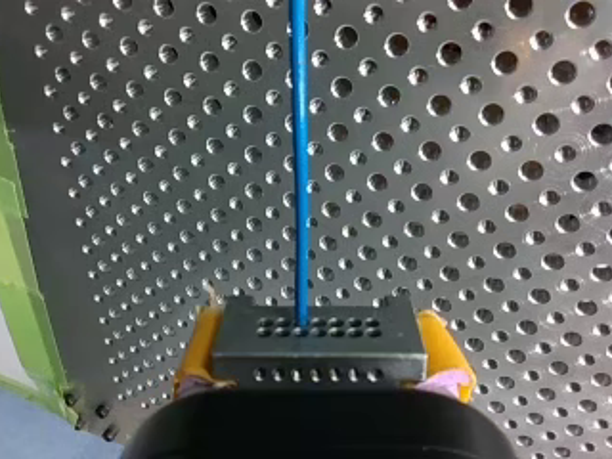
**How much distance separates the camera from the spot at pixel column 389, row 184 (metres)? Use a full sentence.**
The depth of the spot at pixel column 389, row 184 is 0.257 metres.

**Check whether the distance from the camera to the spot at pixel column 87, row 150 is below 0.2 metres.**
Nope.

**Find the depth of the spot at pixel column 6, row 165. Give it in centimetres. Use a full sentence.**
The spot at pixel column 6, row 165 lies at roughly 33.6 centimetres from the camera.

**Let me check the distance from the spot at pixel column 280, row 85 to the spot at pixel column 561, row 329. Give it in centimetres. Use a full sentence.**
A straight line from the spot at pixel column 280, row 85 to the spot at pixel column 561, row 329 would be 17.1 centimetres long.

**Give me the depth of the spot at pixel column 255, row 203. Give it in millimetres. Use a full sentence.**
The distance from the camera to the spot at pixel column 255, row 203 is 289 millimetres.

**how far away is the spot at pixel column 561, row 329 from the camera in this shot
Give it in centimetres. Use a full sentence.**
The spot at pixel column 561, row 329 lies at roughly 26.8 centimetres from the camera.

